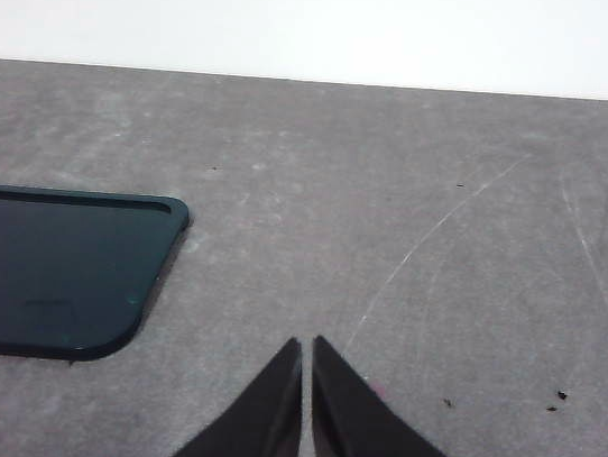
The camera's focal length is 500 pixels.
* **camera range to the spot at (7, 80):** 62.0 centimeters
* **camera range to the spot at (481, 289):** 32.7 centimeters
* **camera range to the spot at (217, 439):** 7.8 centimeters
